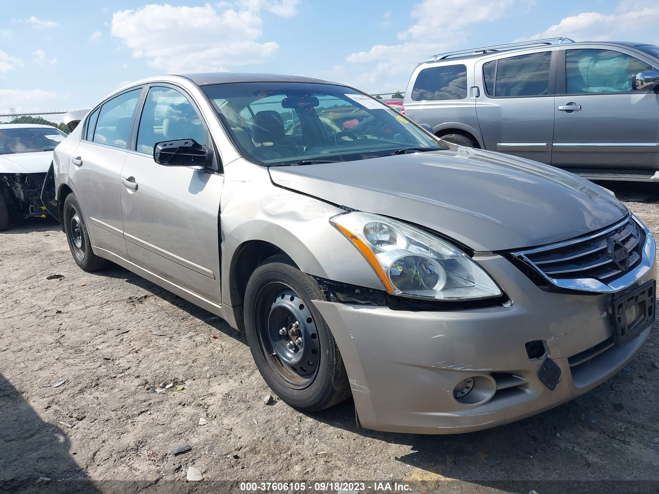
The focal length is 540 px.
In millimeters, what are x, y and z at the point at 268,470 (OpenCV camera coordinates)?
(-259, 953, 2316)

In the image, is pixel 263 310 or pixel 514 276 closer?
pixel 514 276

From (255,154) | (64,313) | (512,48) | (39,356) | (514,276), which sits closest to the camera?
(514,276)

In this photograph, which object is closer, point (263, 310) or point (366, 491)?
point (366, 491)

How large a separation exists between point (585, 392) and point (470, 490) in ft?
2.00

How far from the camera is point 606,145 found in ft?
21.8

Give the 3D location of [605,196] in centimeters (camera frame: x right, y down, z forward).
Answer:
(144, -26, 283)

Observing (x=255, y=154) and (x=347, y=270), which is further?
(x=255, y=154)

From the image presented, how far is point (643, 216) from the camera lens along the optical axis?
19.1ft

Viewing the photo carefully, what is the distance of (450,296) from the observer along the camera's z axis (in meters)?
2.06

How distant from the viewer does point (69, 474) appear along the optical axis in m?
2.37

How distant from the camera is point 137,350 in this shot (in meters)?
3.56

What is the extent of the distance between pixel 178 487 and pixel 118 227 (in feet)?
7.64

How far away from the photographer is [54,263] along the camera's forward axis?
5.74m

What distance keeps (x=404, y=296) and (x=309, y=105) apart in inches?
74.7

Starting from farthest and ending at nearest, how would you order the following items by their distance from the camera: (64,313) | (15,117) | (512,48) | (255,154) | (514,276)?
(15,117), (512,48), (64,313), (255,154), (514,276)

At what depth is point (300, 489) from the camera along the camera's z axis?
220cm

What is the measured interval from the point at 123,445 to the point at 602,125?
639cm

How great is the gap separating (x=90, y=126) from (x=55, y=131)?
515 cm

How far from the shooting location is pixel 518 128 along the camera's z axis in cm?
730

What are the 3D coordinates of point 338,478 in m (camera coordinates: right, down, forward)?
(0.04, 0.96, 2.24)

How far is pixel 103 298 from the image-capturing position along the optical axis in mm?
4559

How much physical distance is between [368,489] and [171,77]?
9.60ft
